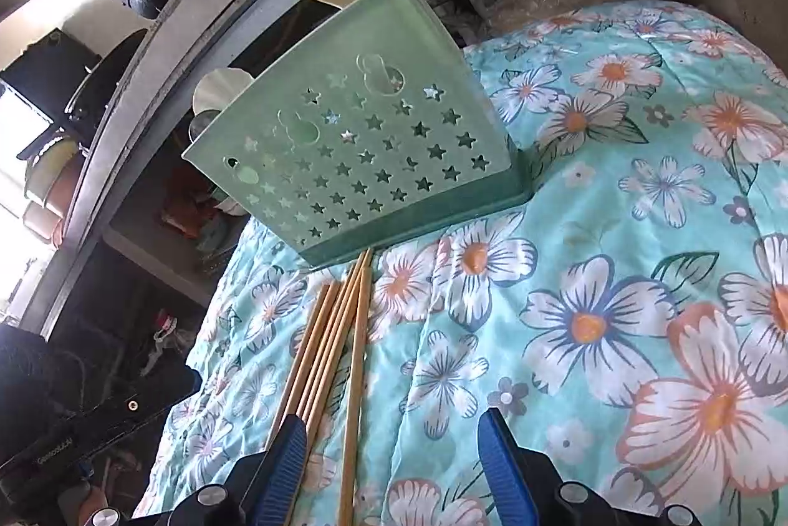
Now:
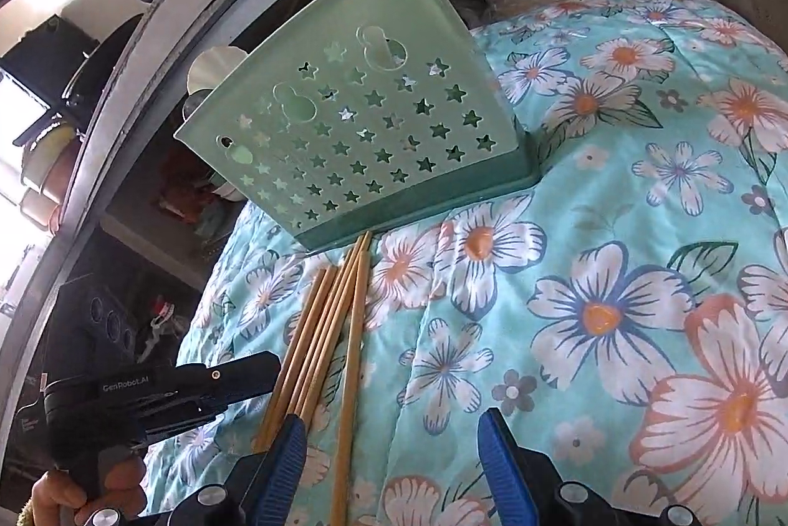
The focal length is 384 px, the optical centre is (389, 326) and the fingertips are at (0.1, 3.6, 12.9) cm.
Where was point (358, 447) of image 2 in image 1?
[363, 452]
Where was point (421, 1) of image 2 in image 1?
[417, 30]
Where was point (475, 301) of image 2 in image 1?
[472, 314]
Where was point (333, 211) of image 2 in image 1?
[336, 229]
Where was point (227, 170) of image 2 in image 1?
[233, 189]
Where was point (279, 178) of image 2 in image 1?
[284, 197]
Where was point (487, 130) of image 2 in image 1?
[481, 150]
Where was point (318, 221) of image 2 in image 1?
[322, 238]
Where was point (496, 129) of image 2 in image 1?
[489, 149]
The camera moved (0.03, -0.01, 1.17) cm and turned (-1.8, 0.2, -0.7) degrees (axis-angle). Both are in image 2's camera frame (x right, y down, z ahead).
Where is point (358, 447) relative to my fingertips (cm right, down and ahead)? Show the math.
Same point in image 1: (363, 452)
Lens distortion: small
Without the rotation = (363, 452) rotated by (1.8, -0.2, 0.7) degrees = (360, 438)
Disparity in y = 438 - 447 = -9 px, too small to triangulate
Depth ≈ 17.8 cm
Right of the camera ≈ -1.5 cm
Down from the camera ≈ 5.8 cm
From the fingertips = (right, down, depth) - fingertips = (-1.5, 5.8, 17.8) - (0.1, 3.6, 12.9) = (-1.6, 2.2, 4.9) cm
Between the fingers? no
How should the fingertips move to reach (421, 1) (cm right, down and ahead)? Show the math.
Same point in image 1: (417, 30)
Lens distortion: too large to triangulate
Depth ≈ 11.8 cm
Right of the camera ≈ 1.3 cm
Down from the camera ≈ -13.7 cm
From the fingertips = (right, down, depth) - fingertips = (1.3, -13.7, 11.8) - (0.1, 3.6, 12.9) = (1.2, -17.3, -1.1) cm
Between the fingers? no
